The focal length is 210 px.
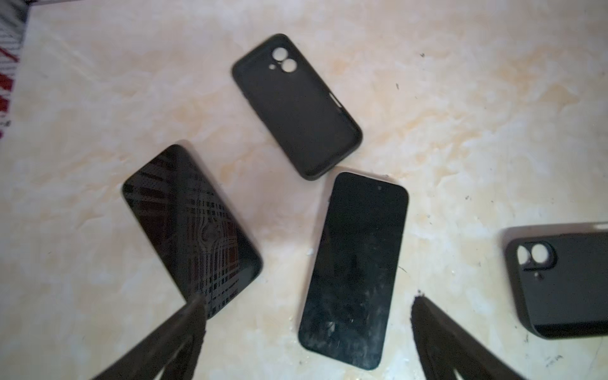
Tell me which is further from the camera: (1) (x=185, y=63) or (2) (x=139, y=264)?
(1) (x=185, y=63)

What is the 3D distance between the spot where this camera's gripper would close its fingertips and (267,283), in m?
0.11

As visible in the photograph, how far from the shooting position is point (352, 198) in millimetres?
201

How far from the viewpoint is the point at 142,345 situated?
65 millimetres

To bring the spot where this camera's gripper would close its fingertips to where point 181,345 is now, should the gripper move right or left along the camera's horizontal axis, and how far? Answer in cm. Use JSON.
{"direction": "left", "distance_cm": 4.6}

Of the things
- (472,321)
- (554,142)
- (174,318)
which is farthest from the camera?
(554,142)

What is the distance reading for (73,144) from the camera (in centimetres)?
22.8

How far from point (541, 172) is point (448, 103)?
4.20 inches

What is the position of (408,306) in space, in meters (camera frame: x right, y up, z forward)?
(0.087, -0.097, 0.187)

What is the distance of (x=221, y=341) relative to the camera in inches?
7.27

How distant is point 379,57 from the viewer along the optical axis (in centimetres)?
23.9

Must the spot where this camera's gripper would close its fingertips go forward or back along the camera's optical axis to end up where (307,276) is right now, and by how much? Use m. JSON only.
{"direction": "forward", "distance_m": 0.101}

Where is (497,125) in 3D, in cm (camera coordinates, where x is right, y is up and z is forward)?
(19.3, 5.9, 21.7)

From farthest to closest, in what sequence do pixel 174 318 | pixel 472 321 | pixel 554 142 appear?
1. pixel 554 142
2. pixel 472 321
3. pixel 174 318

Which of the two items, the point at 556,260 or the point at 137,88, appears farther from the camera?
the point at 137,88

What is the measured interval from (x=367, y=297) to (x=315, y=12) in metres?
0.30

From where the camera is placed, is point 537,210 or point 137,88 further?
point 137,88

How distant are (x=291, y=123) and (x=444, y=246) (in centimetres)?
18.4

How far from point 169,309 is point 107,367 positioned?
0.06m

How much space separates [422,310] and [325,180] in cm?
14.0

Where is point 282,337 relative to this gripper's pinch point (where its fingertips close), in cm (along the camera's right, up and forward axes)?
(-2.1, -7.0, 9.0)

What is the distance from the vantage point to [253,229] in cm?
20.4

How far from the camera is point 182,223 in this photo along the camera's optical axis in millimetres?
200

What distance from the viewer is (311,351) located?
17.9 centimetres

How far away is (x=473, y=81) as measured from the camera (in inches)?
9.00

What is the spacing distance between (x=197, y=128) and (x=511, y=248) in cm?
32.1

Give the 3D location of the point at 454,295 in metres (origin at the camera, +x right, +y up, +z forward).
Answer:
(0.128, -0.088, 0.187)
